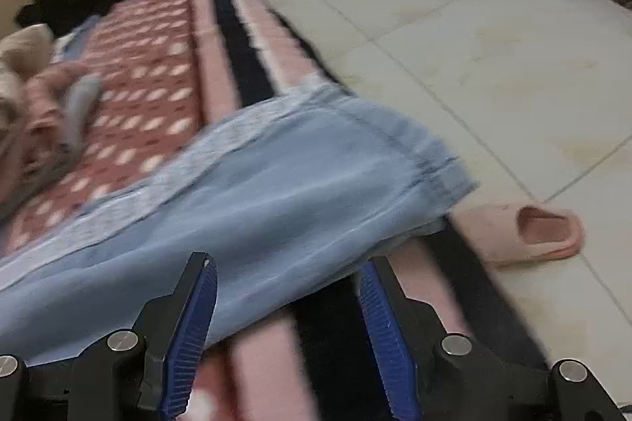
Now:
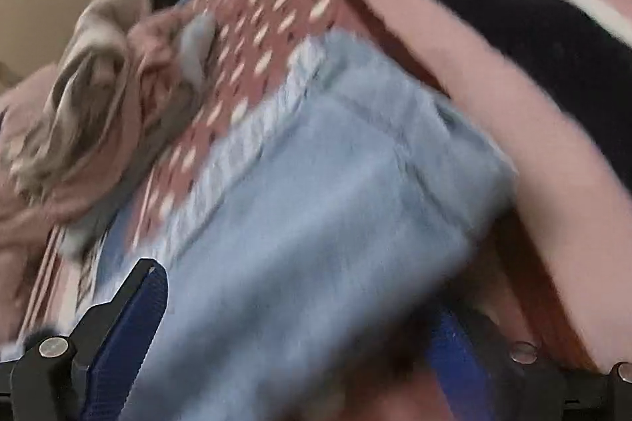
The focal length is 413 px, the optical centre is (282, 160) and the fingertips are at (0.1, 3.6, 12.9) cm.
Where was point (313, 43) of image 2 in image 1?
[162, 162]
